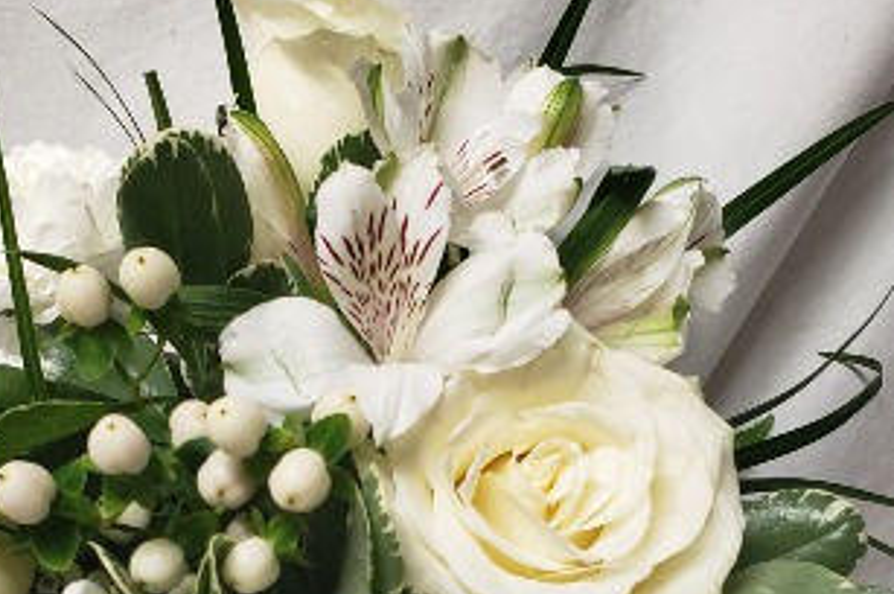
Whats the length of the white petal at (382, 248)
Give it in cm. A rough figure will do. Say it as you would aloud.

Five centimetres.

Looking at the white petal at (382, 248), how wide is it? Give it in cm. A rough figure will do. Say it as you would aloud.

Three centimetres.

